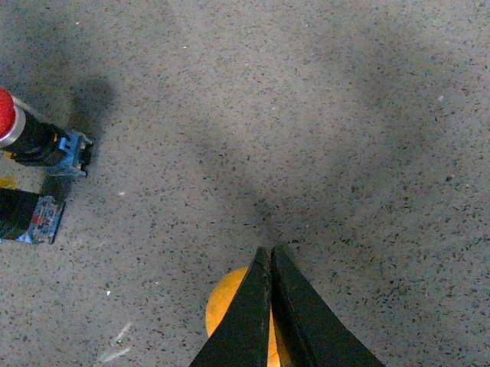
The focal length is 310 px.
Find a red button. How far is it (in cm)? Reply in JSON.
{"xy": [5, 116], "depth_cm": 19.1}
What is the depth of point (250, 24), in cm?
25.8
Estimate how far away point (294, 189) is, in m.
0.21
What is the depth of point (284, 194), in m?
0.21
